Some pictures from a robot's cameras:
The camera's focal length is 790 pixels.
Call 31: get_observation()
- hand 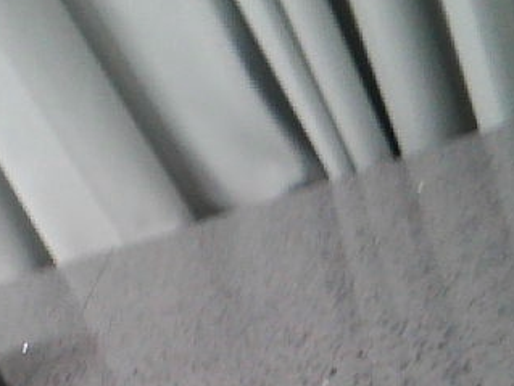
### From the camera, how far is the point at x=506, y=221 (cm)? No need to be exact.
45 cm

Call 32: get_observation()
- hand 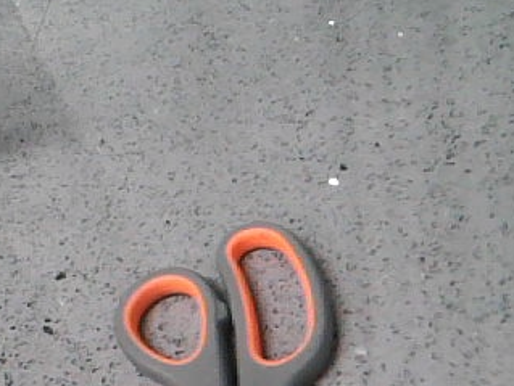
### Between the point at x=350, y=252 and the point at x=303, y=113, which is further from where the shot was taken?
the point at x=303, y=113

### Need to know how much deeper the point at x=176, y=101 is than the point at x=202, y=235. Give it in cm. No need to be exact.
7 cm

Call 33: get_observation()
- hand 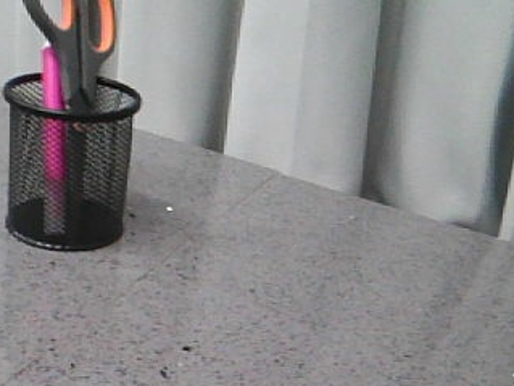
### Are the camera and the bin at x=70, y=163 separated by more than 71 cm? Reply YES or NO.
NO

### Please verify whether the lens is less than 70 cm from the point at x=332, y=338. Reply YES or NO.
YES

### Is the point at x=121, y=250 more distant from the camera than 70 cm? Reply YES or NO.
NO

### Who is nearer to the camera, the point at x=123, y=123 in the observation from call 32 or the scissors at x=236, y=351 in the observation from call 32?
the scissors at x=236, y=351 in the observation from call 32

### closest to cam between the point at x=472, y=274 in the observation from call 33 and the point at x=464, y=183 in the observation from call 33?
the point at x=472, y=274 in the observation from call 33

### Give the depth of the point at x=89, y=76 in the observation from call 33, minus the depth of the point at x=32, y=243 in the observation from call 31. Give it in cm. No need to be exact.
-16 cm

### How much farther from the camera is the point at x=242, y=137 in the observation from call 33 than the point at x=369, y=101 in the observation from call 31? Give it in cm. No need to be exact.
10 cm

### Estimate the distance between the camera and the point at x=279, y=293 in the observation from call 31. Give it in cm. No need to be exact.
47 cm

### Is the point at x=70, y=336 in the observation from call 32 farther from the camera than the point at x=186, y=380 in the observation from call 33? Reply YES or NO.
NO

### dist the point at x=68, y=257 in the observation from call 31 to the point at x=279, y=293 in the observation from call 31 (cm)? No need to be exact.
26 cm

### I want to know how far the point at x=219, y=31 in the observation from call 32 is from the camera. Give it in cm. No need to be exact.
43 cm

